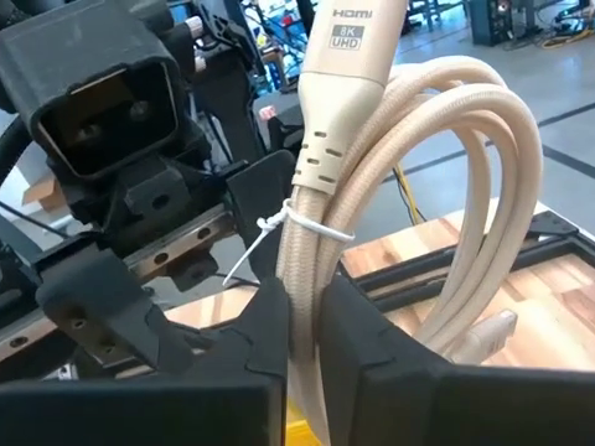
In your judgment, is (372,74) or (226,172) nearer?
(372,74)

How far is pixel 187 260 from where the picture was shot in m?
0.171

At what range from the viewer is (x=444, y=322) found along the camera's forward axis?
0.165 m

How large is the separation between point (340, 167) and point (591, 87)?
11.860 feet

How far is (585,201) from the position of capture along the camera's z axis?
1.999 m

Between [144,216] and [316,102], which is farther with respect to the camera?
[144,216]

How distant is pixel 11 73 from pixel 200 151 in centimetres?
6.9

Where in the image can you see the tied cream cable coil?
(448,186)

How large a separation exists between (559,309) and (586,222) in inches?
65.41

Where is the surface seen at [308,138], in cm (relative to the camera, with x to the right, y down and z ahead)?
(0.2, -2.0, 9.4)

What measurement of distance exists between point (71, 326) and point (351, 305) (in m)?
0.099

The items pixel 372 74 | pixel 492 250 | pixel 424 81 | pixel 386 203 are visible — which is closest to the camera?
pixel 372 74

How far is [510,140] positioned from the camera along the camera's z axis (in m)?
0.138

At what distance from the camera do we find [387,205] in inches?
99.10

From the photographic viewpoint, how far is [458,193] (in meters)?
2.403

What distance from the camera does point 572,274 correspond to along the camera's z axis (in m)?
0.553

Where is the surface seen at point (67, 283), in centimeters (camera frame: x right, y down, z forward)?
(-7.4, 1.9, 12.2)

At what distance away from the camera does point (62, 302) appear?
0.122 m
